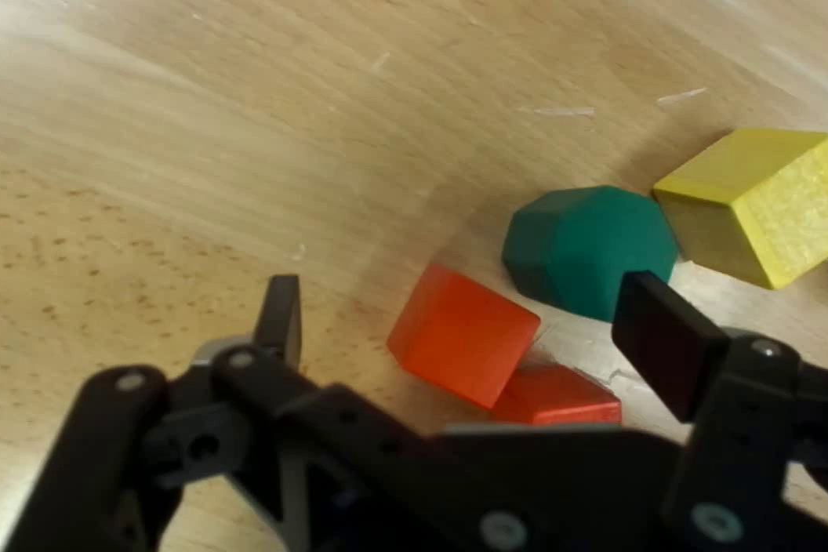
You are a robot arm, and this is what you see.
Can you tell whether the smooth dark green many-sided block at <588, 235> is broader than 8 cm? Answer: No.
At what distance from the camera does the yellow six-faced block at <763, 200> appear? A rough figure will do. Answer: Roughly 17 cm.
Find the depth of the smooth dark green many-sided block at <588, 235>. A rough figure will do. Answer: Roughly 16 cm.
